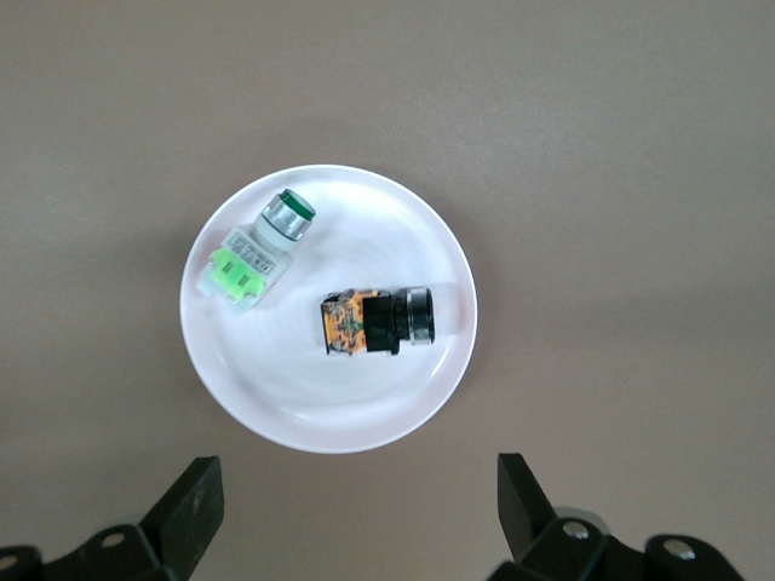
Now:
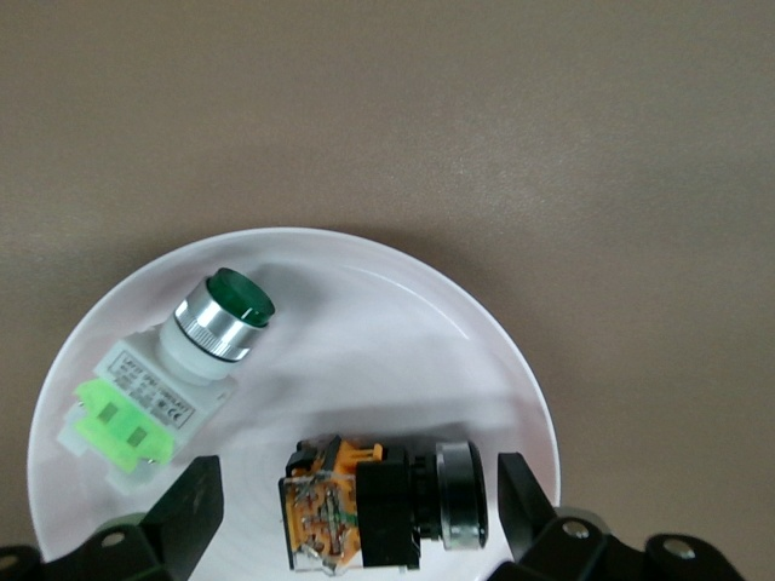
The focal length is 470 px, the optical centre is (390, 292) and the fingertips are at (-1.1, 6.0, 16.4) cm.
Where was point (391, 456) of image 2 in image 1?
[382, 294]
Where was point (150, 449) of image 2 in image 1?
[251, 287]
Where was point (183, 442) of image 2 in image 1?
[269, 282]
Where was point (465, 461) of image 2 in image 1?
[423, 297]
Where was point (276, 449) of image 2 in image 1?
[316, 297]
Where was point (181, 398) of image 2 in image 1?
[267, 258]
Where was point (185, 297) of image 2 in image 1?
[267, 204]
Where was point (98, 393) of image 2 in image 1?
[223, 257]
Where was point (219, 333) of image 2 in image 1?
[288, 222]
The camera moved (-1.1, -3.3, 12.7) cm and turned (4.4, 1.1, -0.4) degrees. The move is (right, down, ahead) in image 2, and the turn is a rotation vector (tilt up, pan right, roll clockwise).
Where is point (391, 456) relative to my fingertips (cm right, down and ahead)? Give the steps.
Same point in image 1: (382, 294)
Lens distortion: small
With the camera's turn undone = (382, 294) rotated by (-4.4, -1.1, 0.4) degrees = (373, 330)
Disparity in y = 330 - 456 = -126 px
Pixels from centre = 330 - 292 = 38 px
Depth = (focal length * move down - pixels from centre * move ahead) / disparity = (470 * (-3.3) - 38 * 12.7) / (-126) = (-1551 - 482.6) / (-126) = -2033.6 / (-126) = 16.1 cm
Right of the camera = (x - centre x) * depth / focal length = (391 - 390) * 16.1 / 470 = 0.0 cm
Down from the camera = (y - centre y) * depth / focal length = (456 - 292) * 16.1 / 470 = 5.6 cm
From the fingertips = (right, down, depth) - fingertips = (0.0, 5.6, 16.1) - (-1.1, 6.0, 16.4) = (1.1, -0.4, -0.3) cm
Would the fingertips close on that exact spot? yes
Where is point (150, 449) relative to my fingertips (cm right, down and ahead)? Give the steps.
Same point in image 1: (251, 287)
Lens distortion: small
With the camera's turn undone = (251, 287) rotated by (-4.4, -1.1, 0.4) degrees = (241, 322)
Disparity in y = 322 - 449 = -127 px
Pixels from centre = 322 - 292 = 30 px
Depth = (focal length * move down - pixels from centre * move ahead) / disparity = (470 * (-3.3) - 30 * 12.7) / (-127) = (-1551 - 381) / (-127) = -1932 / (-127) = 15.2 cm
Right of the camera = (x - centre x) * depth / focal length = (150 - 390) * 15.2 / 470 = -7.8 cm
Down from the camera = (y - centre y) * depth / focal length = (449 - 292) * 15.2 / 470 = 5.1 cm
From the fingertips = (right, down, depth) - fingertips = (-7.8, 5.1, 15.2) - (-1.1, 6.0, 16.4) = (-6.7, -0.9, -1.2) cm
Would the fingertips close on that exact spot? no
